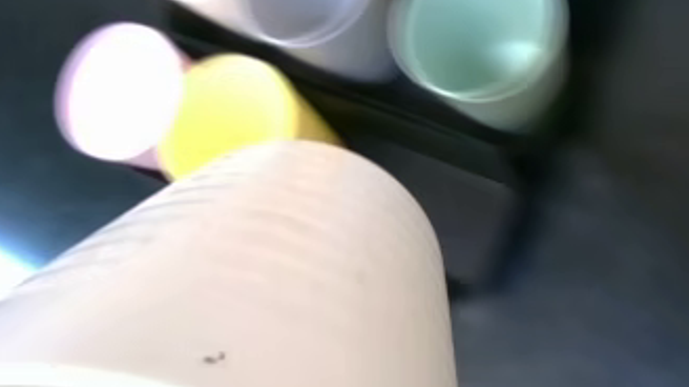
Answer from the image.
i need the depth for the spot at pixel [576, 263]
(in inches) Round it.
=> 14in.
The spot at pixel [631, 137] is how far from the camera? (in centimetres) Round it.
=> 35cm.
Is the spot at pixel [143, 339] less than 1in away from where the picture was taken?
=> Nope.
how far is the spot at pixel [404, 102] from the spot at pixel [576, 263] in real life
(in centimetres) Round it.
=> 13cm.
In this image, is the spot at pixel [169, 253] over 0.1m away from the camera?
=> Nope.
